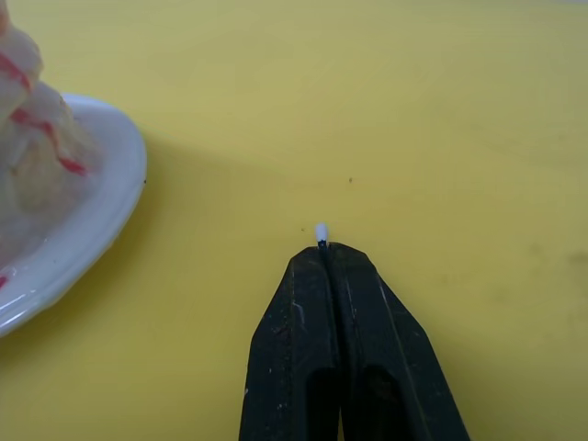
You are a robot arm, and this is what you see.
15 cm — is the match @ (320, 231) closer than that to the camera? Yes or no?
yes
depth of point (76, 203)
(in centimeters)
10.4 cm
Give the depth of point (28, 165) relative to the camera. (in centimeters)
9.2 cm
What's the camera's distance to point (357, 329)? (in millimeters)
64 mm
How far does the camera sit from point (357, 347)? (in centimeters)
6.2 cm
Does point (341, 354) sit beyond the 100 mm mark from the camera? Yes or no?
no
